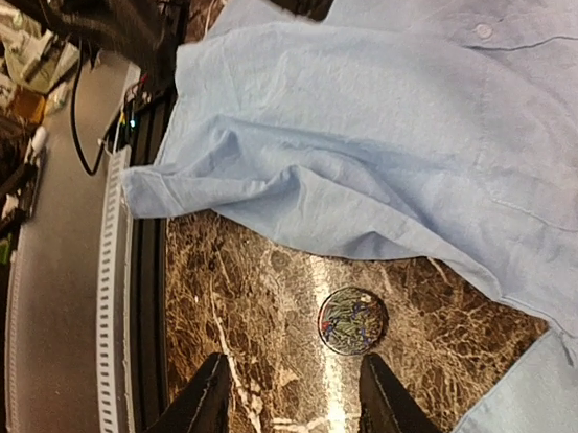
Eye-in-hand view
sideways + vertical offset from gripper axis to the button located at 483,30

Right 13.7 centimeters, up 9.6 centimeters.

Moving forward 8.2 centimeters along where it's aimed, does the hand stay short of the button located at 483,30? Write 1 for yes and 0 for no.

1

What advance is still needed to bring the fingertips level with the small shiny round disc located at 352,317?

9.5 centimeters.

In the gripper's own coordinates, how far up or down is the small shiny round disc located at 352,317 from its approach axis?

Down 7.8 centimeters.

